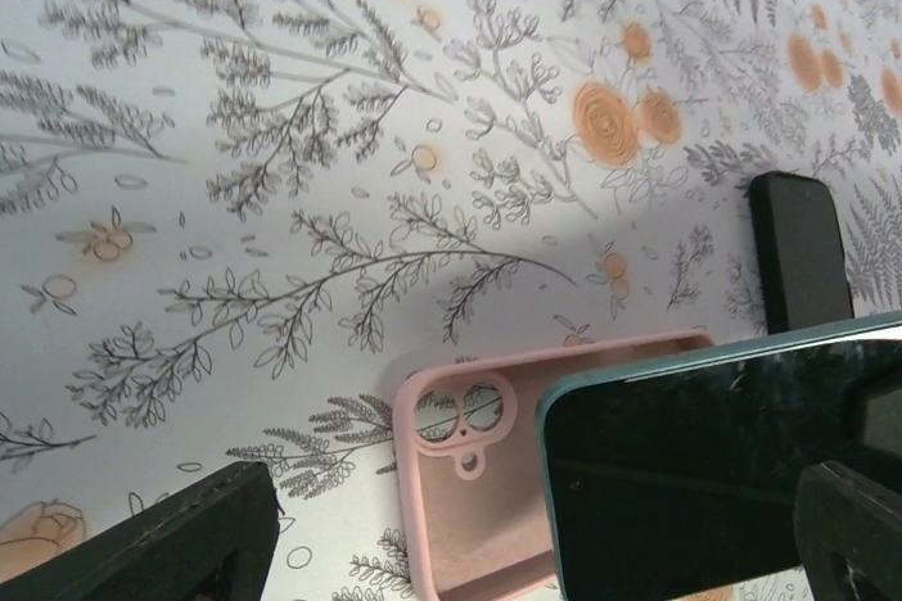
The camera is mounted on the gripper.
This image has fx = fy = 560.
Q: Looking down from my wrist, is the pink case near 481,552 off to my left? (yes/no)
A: yes
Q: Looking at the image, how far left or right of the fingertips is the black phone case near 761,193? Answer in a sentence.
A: The arm's lateral step to align the jaws with the black phone case near 761,193 is 0.123 meters to the right.
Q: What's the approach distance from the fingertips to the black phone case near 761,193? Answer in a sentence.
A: In the pointing direction, the distance still to close between the jaws and the black phone case near 761,193 is 0.228 meters.
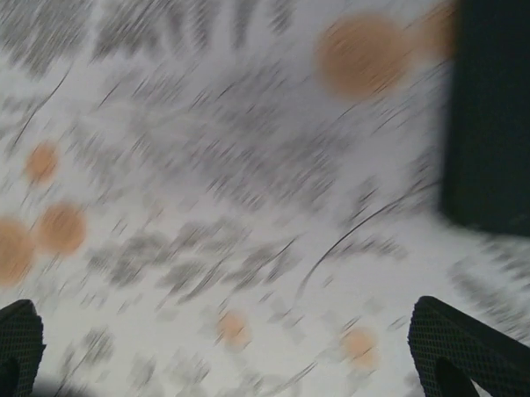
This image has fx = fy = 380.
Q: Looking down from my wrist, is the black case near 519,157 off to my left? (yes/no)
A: no
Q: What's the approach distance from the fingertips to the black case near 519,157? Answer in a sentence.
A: In the pointing direction, the distance still to close between the jaws and the black case near 519,157 is 0.076 meters.
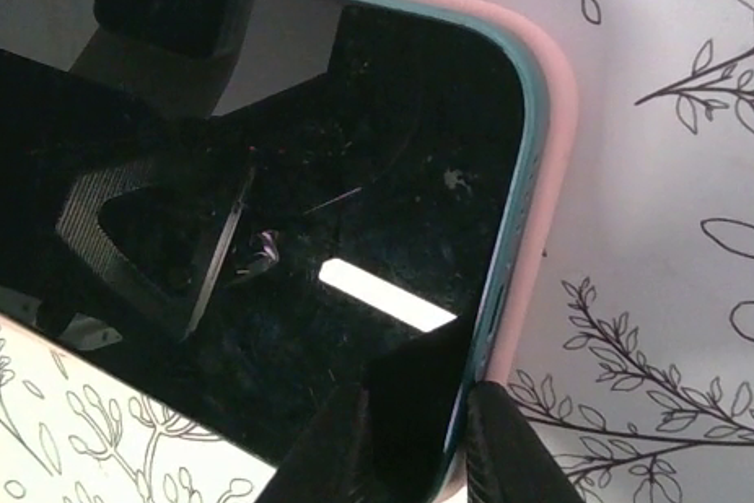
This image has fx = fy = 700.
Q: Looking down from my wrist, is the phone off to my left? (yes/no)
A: yes
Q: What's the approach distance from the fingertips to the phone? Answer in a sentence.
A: In the pointing direction, the distance still to close between the jaws and the phone is 0.036 meters.
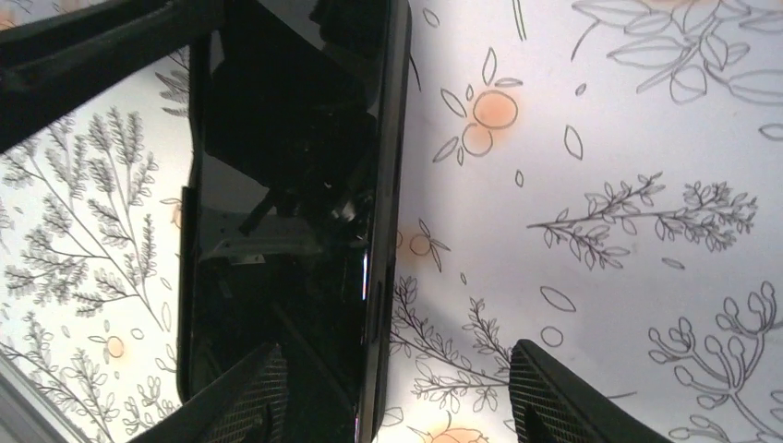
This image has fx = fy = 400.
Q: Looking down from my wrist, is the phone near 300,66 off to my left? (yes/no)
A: yes
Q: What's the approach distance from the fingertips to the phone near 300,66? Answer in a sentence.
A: In the pointing direction, the distance still to close between the jaws and the phone near 300,66 is 0.057 meters.
